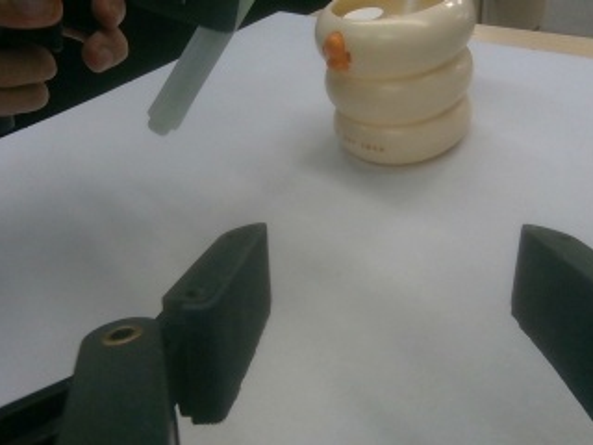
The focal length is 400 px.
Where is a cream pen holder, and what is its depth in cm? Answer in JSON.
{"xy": [391, 41], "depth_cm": 22.6}
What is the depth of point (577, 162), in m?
0.266
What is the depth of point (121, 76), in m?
0.524
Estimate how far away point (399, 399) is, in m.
0.173
